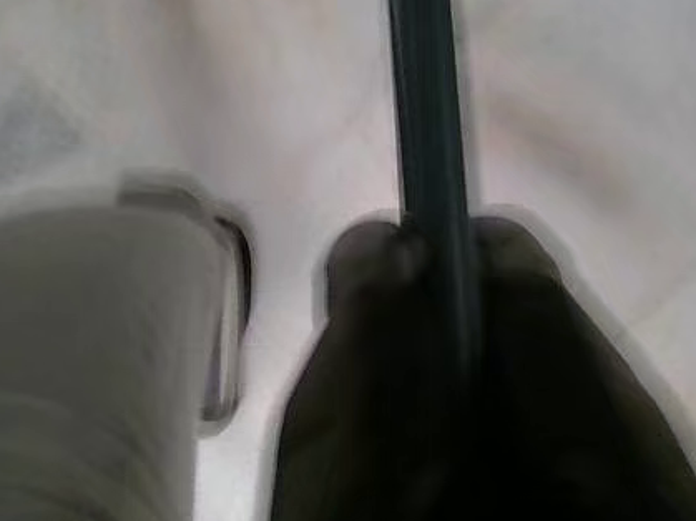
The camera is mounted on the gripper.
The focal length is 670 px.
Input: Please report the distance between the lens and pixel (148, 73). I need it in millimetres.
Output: around 589 millimetres
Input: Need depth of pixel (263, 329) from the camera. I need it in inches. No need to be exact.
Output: around 25 inches
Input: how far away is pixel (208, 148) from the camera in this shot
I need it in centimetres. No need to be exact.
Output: around 60 centimetres
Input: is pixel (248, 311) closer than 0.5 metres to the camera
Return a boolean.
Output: false
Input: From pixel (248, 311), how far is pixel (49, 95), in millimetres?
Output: around 264 millimetres
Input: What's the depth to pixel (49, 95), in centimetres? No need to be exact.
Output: around 58 centimetres
